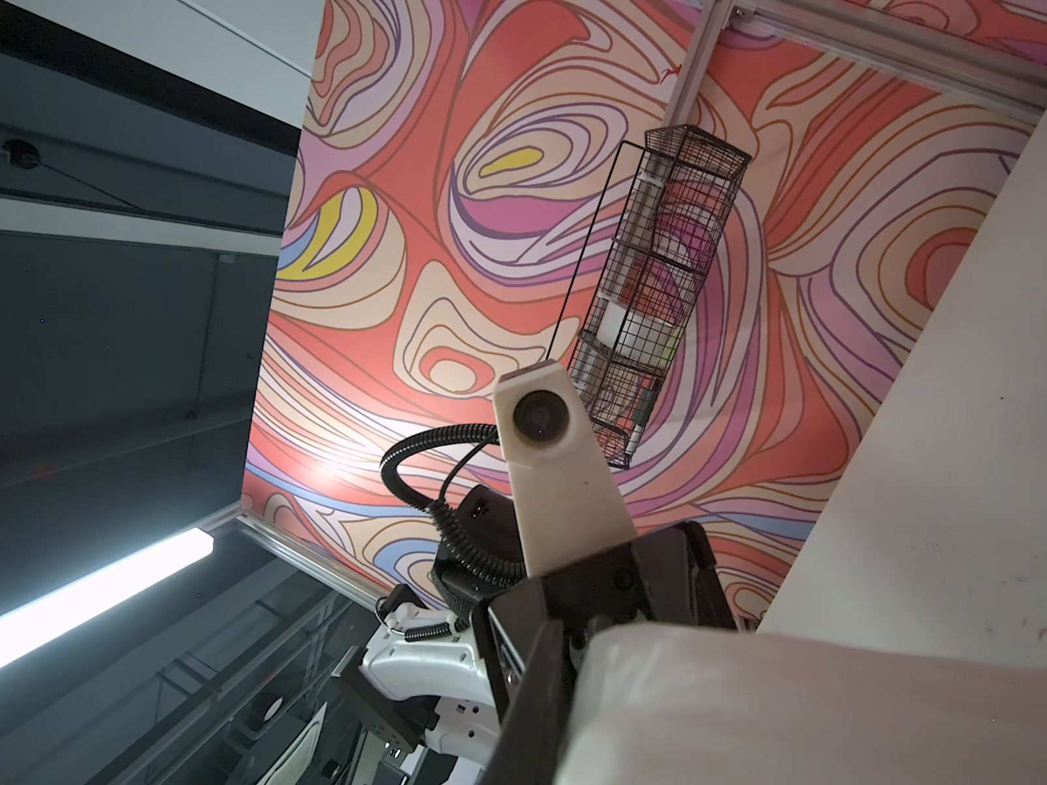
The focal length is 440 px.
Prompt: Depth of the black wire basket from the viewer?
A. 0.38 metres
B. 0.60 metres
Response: B

